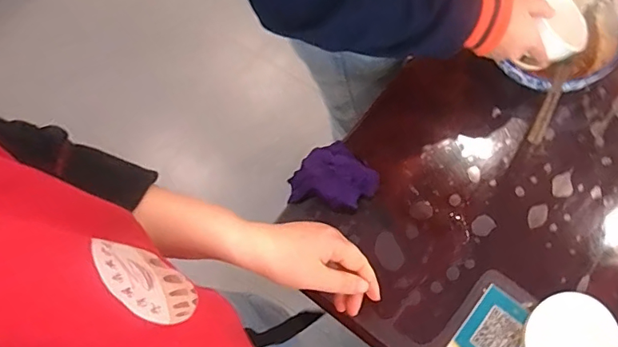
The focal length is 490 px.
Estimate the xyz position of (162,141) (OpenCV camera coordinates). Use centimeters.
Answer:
(-42.3, -9.0, 155.6)

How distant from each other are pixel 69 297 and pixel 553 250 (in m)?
0.556

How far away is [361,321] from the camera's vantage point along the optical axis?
1.938 feet

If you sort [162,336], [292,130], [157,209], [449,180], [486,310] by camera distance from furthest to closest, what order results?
1. [292,130]
2. [449,180]
3. [486,310]
4. [157,209]
5. [162,336]

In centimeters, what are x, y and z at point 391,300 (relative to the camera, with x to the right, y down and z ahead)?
(10.4, 15.9, 60.0)

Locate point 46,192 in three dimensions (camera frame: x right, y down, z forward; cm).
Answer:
(-12.7, 1.0, 26.7)

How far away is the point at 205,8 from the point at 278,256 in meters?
1.338

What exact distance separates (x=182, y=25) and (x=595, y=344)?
4.771 ft

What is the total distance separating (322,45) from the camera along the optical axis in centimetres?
50.3

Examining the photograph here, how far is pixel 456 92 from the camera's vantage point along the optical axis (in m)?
0.740

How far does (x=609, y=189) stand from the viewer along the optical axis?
603 millimetres

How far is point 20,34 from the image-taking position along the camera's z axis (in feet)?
5.517

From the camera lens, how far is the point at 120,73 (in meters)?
1.627

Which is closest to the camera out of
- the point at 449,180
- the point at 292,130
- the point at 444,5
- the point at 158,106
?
the point at 444,5

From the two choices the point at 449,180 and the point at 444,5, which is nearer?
the point at 444,5

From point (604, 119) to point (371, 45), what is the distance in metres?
0.364

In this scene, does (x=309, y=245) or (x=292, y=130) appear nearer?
(x=309, y=245)

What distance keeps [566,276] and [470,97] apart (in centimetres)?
30.9

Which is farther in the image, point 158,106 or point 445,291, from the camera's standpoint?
point 158,106

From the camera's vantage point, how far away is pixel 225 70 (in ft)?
5.101

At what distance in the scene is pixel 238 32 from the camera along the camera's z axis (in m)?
1.562

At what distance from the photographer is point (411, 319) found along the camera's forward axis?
592mm

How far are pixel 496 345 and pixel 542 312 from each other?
8.1 cm
